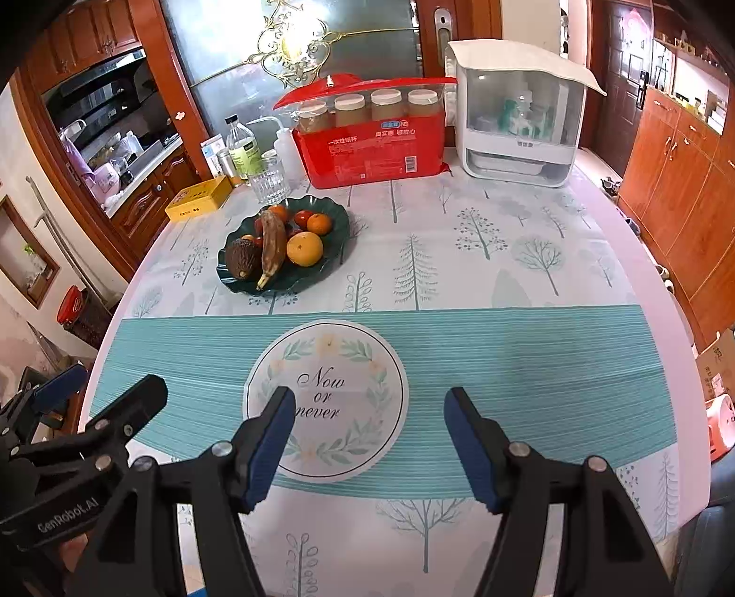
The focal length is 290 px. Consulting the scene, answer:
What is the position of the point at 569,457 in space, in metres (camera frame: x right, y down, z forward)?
(0.224, 0.171, 0.223)

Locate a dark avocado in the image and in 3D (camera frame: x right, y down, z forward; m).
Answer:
(244, 259), at (-0.189, -0.062, 0.412)

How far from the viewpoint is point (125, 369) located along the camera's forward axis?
38.1 centimetres

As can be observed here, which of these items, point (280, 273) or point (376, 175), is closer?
point (280, 273)

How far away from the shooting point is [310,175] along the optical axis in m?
0.564

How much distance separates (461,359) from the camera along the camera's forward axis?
1.050 ft

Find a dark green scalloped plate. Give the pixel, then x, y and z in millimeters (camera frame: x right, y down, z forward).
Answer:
[338, 213], at (-50, -148, 486)

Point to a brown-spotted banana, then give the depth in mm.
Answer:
(273, 244), 404 mm

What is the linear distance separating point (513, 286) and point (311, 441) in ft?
1.090

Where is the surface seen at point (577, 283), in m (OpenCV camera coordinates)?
(0.320, -0.029, 0.355)

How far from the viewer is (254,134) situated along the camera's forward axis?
64.4 cm

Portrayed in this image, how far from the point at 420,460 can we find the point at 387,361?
4.81 inches

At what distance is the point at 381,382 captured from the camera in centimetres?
31.8

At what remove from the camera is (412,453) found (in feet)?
0.868

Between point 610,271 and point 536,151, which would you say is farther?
point 536,151

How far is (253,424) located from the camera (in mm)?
91

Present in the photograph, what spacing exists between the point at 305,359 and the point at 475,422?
0.286m

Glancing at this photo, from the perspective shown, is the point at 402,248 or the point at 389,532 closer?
the point at 389,532

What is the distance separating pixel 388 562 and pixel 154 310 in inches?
22.33

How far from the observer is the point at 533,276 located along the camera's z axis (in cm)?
37.4
